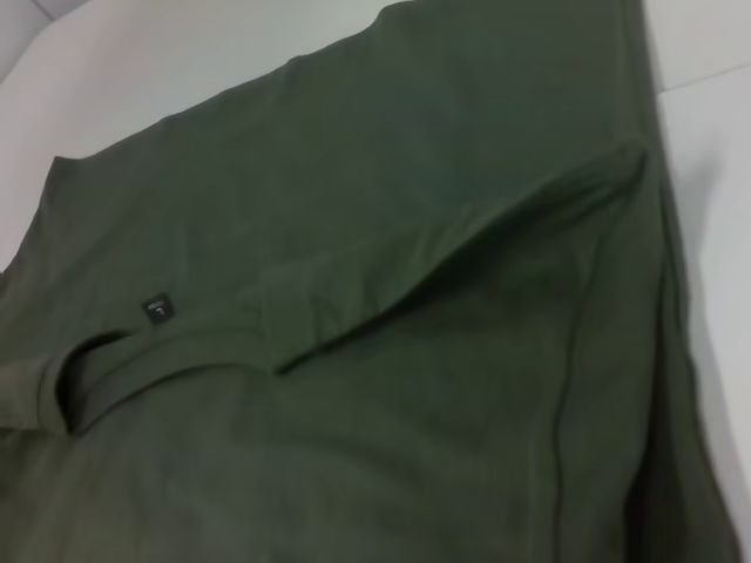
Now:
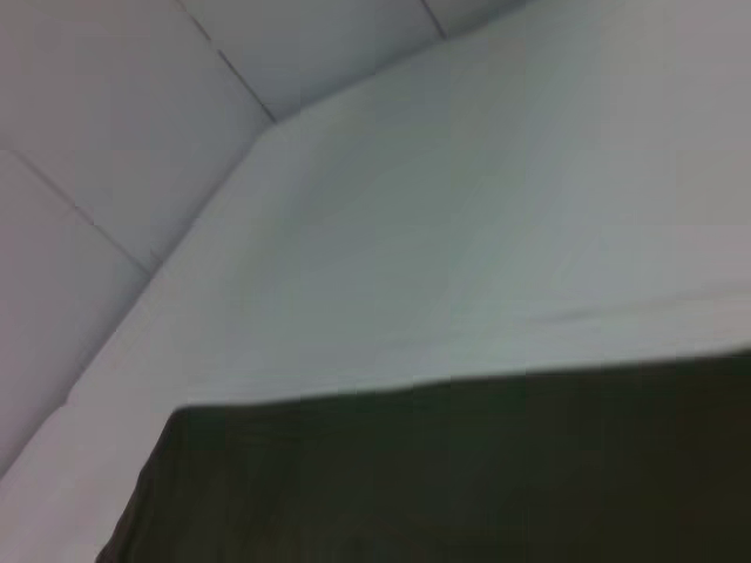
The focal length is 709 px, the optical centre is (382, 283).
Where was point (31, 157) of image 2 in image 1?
out of view
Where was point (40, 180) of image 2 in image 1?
out of view
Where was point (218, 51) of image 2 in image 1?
out of view
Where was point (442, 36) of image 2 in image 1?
out of view
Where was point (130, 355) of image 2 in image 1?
out of view
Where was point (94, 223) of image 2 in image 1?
out of view
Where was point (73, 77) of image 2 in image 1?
out of view
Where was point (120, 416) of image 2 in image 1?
out of view
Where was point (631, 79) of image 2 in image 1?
out of view
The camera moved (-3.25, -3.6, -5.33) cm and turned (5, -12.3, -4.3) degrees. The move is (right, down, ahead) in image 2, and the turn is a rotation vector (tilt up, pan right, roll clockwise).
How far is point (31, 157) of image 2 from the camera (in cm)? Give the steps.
In image 1: out of view, so can't triangulate
Depth by eye: about 93.8 cm
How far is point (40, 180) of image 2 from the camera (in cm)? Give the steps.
In image 1: out of view, so can't triangulate
Depth by eye: about 94.6 cm
